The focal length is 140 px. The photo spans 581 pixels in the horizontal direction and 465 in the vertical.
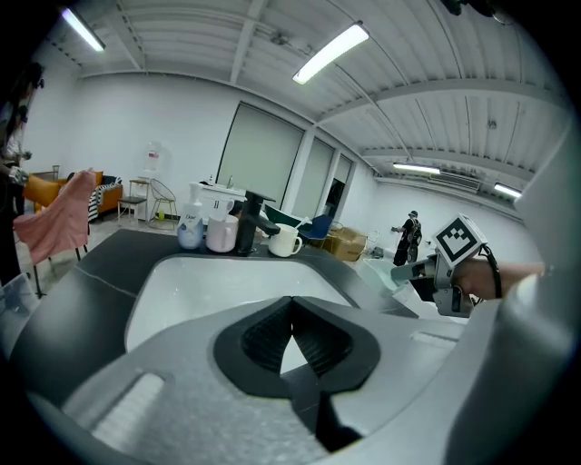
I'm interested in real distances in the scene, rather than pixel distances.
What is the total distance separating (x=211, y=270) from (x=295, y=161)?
10.840 ft

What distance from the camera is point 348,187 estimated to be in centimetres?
391.3

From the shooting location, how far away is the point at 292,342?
7.19 inches

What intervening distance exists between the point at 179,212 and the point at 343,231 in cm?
340.2

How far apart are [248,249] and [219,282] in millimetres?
154

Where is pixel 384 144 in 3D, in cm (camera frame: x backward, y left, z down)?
(-267.8, -234.6, -217.0)

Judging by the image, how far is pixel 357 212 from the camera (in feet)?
14.302

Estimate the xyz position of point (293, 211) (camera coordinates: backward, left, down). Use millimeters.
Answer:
(-3450, -90, -528)

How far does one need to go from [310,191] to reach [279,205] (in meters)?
0.942

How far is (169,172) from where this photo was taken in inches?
73.09

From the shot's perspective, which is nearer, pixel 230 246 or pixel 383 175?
pixel 230 246

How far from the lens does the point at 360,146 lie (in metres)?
3.264

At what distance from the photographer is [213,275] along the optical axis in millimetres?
273

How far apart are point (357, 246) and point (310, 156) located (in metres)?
2.419

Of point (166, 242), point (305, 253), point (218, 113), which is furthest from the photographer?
point (218, 113)

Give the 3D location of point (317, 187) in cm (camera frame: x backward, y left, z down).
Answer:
(-354.0, -72.7, -119.1)

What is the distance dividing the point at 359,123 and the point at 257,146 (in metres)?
2.249

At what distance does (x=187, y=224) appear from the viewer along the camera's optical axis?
292mm

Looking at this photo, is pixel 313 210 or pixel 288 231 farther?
pixel 313 210

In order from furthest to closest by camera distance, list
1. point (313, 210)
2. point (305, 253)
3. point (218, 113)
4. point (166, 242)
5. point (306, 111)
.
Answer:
point (313, 210) > point (306, 111) > point (218, 113) > point (305, 253) > point (166, 242)

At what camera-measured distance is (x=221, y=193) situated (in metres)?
2.028

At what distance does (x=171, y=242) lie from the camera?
0.313 meters

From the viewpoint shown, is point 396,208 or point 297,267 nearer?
point 297,267
